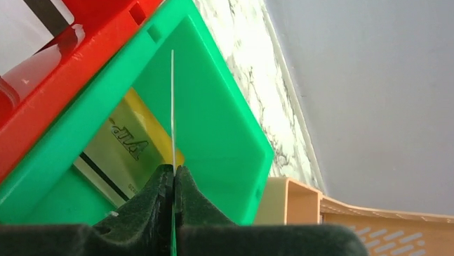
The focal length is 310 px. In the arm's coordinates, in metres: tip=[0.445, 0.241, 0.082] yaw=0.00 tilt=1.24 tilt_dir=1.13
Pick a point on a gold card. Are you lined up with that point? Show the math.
Gold card: pixel (128, 148)
Spot straight below the gripper: (114, 173)
Error right in the picture ≈ 0.010 m
Error up in the picture ≈ 0.016 m
Picture right, in the arm's axes = (cos(yaw), sin(yaw)) = (cos(0.00), sin(0.00)) = (1.000, 0.000)
Picture up, in the arm's axes = (-sin(yaw), cos(yaw)) = (0.000, 1.000)
Move = error right × picture right + error up × picture up = 0.010 × (1.000, 0.000) + 0.016 × (0.000, 1.000) = (0.010, 0.016) m
Target = tip + move = (0.445, 0.241) + (0.010, 0.016) = (0.455, 0.257) m
Length of the move = √(0.010² + 0.016²) = 0.019 m
Lined up (within 0.02 m)? 0.019 < 0.02, so yes
